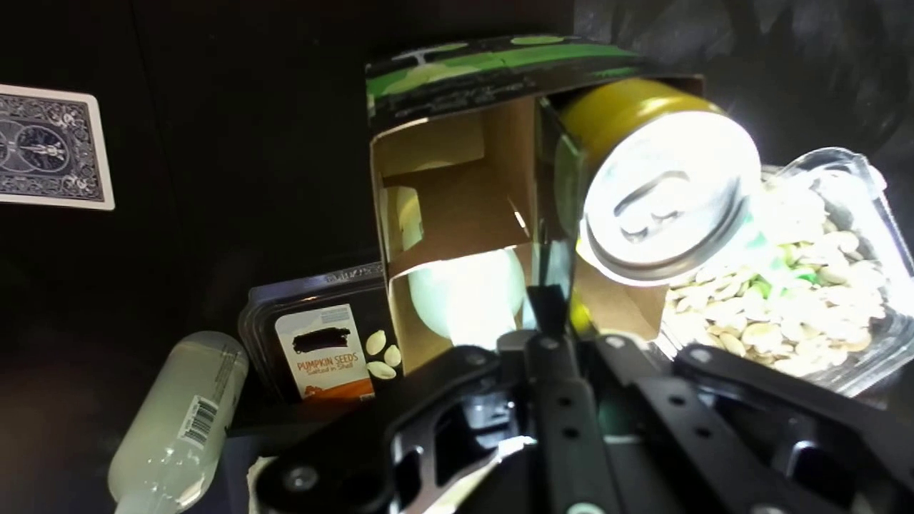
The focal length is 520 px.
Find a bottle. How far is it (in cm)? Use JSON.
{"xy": [182, 421], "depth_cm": 27.6}
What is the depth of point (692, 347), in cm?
12.4
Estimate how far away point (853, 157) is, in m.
0.267
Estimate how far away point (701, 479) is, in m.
0.078
